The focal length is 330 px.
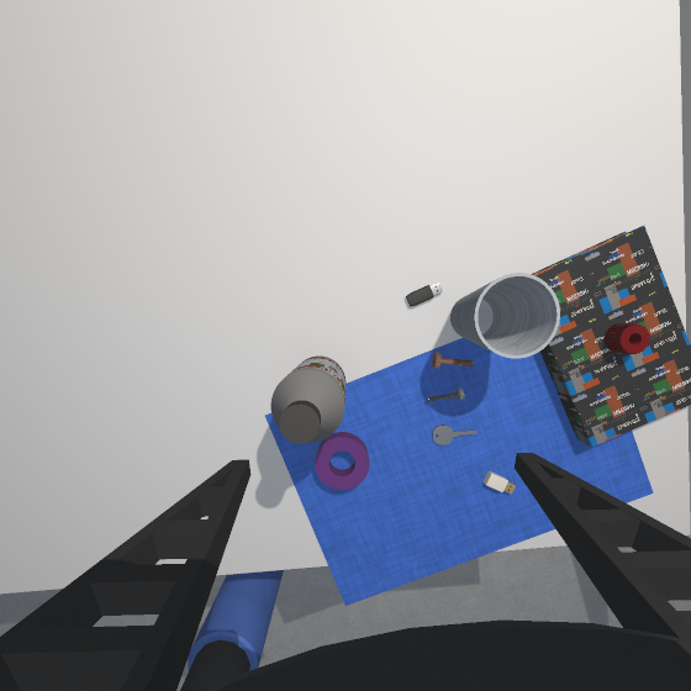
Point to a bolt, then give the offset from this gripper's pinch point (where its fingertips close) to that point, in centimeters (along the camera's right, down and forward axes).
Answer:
(448, 362), offset (11.3, -1.2, 30.7)

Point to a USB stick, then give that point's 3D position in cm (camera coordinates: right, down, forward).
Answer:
[423,294], at (9.4, -6.1, 39.8)

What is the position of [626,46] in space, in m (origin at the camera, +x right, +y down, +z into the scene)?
(0.322, -0.343, 0.382)

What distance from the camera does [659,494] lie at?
1.384 feet

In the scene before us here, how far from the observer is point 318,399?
272 mm

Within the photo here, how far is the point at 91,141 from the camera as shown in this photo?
1.297 feet

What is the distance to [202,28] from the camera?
0.385 metres

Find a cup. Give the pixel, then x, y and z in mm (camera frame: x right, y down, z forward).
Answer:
(508, 315), at (181, -34, 370)

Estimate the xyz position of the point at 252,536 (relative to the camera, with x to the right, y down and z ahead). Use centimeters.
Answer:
(-12.0, 24.6, 43.1)

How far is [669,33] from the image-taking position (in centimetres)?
38.1

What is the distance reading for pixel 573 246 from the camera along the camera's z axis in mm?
400

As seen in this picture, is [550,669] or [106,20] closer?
[550,669]

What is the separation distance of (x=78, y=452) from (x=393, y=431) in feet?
1.315

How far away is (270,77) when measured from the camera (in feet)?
1.274

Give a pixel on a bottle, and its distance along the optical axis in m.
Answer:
[314,393], 0.274 m

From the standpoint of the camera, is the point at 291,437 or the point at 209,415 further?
the point at 209,415

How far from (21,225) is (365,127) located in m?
0.430

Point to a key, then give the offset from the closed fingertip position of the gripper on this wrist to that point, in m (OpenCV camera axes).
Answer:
[448,434], offset (0.118, 0.079, 0.324)

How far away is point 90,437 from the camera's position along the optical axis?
1.387ft

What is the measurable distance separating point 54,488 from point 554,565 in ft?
5.247

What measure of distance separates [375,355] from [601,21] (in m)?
0.461

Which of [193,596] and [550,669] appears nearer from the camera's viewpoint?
[550,669]
